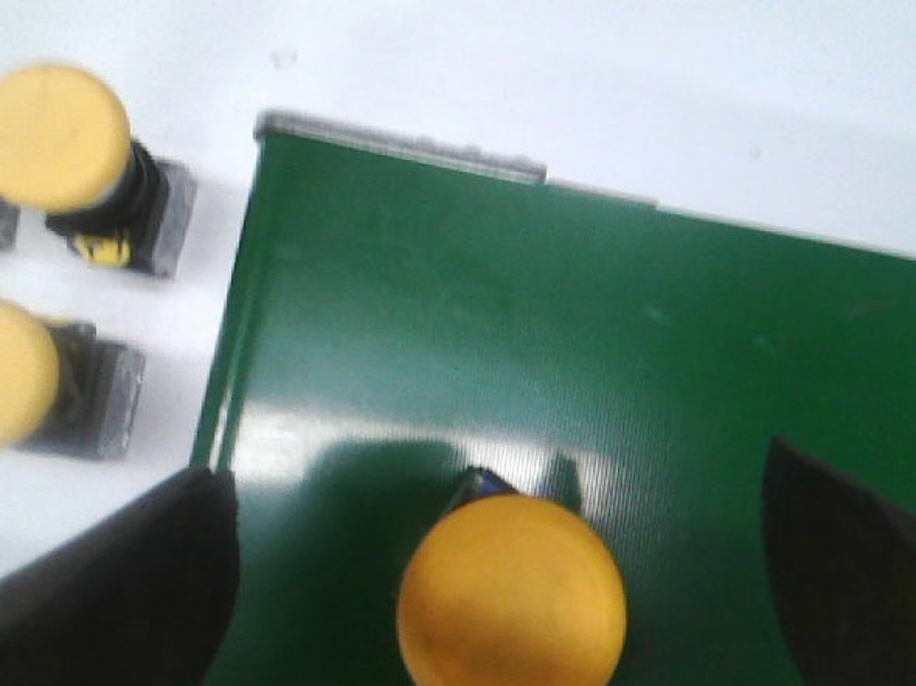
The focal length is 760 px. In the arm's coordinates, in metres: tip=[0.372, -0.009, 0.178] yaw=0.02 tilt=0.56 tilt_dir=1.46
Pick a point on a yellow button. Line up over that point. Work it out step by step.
Yellow button: at (513, 616)
Spot straight below the gripper: (491, 555)
Error right in the picture: about 0.004 m
Error up in the picture: about -0.009 m
Picture right, in the arm's axes = (cos(yaw), sin(yaw)) = (cos(0.02), sin(0.02)) = (1.000, 0.020)
Picture up, in the arm's axes = (-sin(yaw), cos(yaw)) = (-0.020, 1.000)
Move = error right * picture right + error up * picture up = 0.004 * (1.000, 0.020) + (-0.009) * (-0.020, 1.000) = (0.004, -0.009) m
Goal = tip + move = (0.372, -0.009) + (0.004, -0.009) = (0.376, -0.018) m
Length of the move = sqrt(0.004^2 + (-0.009)^2) = 0.010 m
Already lined up (within 0.02 m)? 0.010 < 0.02, so yes
